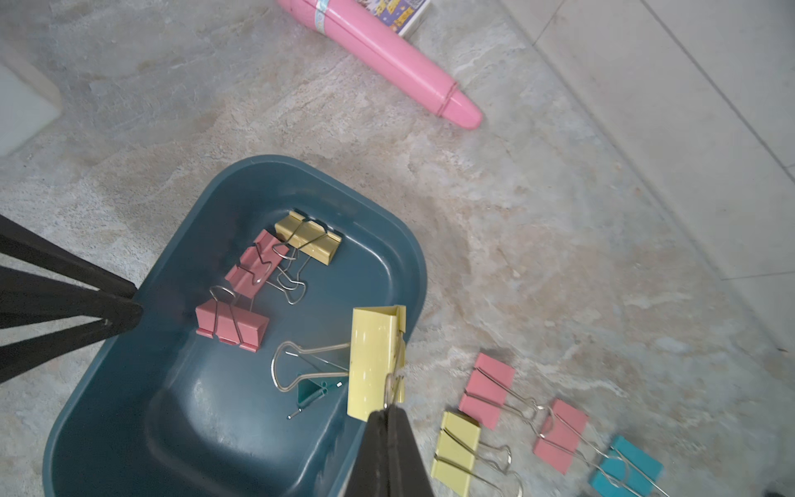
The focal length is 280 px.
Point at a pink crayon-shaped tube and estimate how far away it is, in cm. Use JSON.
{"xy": [340, 19], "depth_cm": 25.1}
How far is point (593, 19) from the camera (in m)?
0.276
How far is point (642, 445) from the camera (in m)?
0.260
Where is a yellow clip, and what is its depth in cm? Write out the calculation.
Position in the image: (302, 232)
Edges: (280, 221), (335, 251)
Size in pixels = sqrt((335 - 280)^2 + (251 - 221)^2) = 63 px
Real size: about 5.2 cm
Depth = focal length * real size / size in pixels = 280 * 5.2 / 63 = 23.1 cm
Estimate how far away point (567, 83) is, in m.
0.315
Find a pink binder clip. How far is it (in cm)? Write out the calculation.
Position in the image: (238, 326)
Edges: (198, 306), (265, 329)
Size in pixels = sqrt((265 - 198)^2 + (329 - 306)^2) = 71 px
Real size: about 5.3 cm
Depth = focal length * real size / size in pixels = 280 * 5.3 / 71 = 20.9 cm
